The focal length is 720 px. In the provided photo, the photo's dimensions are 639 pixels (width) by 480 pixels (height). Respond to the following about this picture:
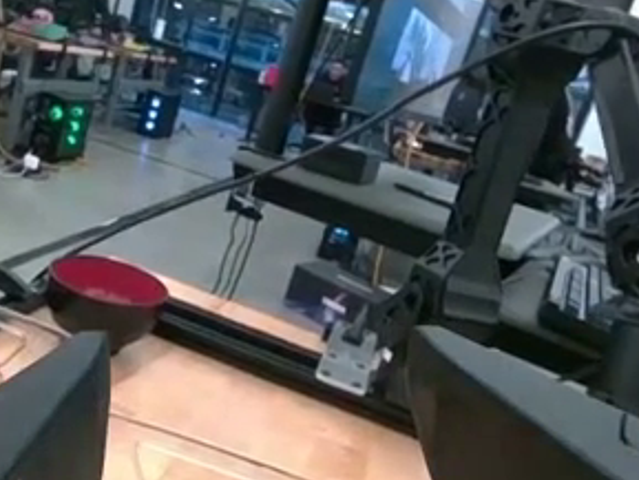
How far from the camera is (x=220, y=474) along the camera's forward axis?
531 millimetres

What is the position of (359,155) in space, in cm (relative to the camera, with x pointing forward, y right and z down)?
(114.5, 5.6, -13.1)

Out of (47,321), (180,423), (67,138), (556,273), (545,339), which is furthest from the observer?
(67,138)

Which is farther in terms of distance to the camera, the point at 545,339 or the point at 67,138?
the point at 67,138

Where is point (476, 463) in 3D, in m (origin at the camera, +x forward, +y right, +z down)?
(0.090, 0.018, 0.027)

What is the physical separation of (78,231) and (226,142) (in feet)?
7.745

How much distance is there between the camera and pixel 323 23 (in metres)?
1.168

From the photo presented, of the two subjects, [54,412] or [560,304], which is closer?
[54,412]

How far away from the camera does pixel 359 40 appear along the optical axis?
1.008 m

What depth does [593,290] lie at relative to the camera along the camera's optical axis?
1092mm

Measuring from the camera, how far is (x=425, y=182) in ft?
4.395

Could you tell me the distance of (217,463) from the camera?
546 mm

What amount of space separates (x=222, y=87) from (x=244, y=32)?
1.485 feet

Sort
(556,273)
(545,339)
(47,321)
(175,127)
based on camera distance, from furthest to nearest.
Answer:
(175,127) > (556,273) > (545,339) > (47,321)

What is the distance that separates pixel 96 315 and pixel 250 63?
5141mm

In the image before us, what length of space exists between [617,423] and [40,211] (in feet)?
12.766

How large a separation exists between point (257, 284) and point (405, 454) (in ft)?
9.561

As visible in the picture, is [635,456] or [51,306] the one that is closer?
[635,456]

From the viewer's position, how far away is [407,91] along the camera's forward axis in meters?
1.229

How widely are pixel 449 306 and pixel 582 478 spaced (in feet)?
2.006

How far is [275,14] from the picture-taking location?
17.799 feet

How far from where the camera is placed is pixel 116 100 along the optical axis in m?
5.638

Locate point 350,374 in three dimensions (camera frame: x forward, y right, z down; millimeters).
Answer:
(730, 27, 134)
